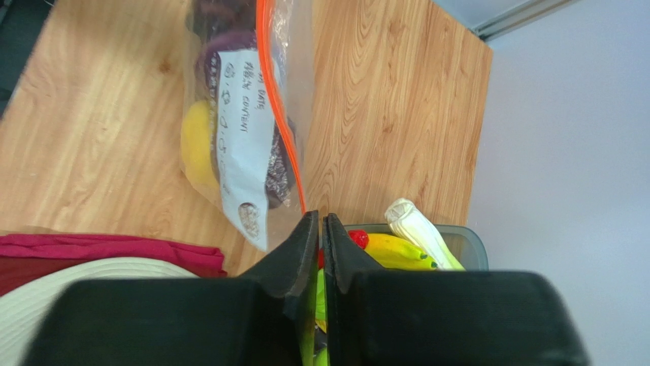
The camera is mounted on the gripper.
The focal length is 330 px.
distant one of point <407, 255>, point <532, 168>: point <532, 168>
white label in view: true
